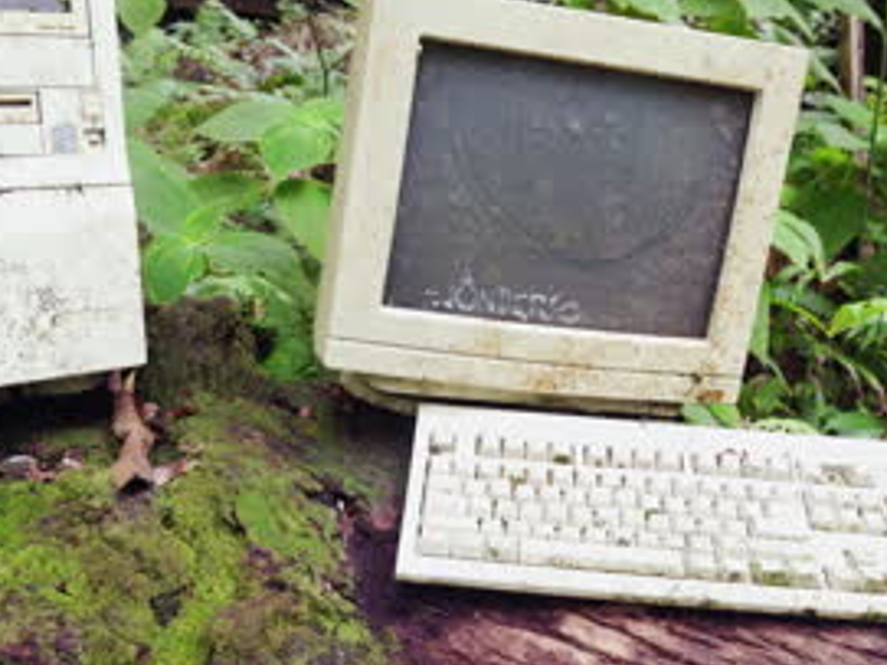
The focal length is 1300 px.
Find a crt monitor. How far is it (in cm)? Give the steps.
Position in the image: (551, 204)
Edges: (332, 227), (780, 181)
Span in pixels = √((780 − 332)² + (227 − 181)²) = 450 px
Real span ≈ 37.1 cm
Distance from the camera = focal length × real span / span in pixels = 1300 × 37.1 / 450 = 107.2 cm
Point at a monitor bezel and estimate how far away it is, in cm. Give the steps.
Position in the image: (535, 345)
Edges: (332, 234), (783, 175)
Span in pixels = √((783 − 332)² + (234 − 175)²) = 455 px
Real span ≈ 36.9 cm
Distance from the camera = focal length × real span / span in pixels = 1300 × 36.9 / 455 = 105.4 cm
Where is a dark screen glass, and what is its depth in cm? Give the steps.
Position in the image: (564, 194)
Edges: (404, 181), (731, 204)
Span in pixels = √((731 − 404)² + (204 − 181)²) = 328 px
Real span ≈ 27.1 cm
Distance from the camera = focal length × real span / span in pixels = 1300 × 27.1 / 328 = 107.4 cm
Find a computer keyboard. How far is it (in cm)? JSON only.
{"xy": [711, 519], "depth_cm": 96.6}
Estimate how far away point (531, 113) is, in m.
1.054
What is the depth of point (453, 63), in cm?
103.4
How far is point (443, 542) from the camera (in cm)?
91.6
